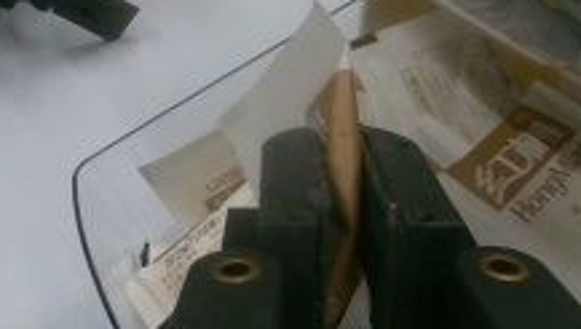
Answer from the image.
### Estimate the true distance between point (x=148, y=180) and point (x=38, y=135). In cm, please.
11.1cm.

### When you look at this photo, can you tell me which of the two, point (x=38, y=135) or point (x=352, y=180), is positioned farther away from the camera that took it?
Point (x=38, y=135).

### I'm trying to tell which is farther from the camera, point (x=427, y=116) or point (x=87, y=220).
Point (x=87, y=220).

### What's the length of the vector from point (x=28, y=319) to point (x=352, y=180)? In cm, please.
15.7cm.

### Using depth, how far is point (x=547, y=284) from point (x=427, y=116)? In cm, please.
12.1cm.

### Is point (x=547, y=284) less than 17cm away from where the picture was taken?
Yes.

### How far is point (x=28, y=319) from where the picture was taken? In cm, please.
20.3cm.

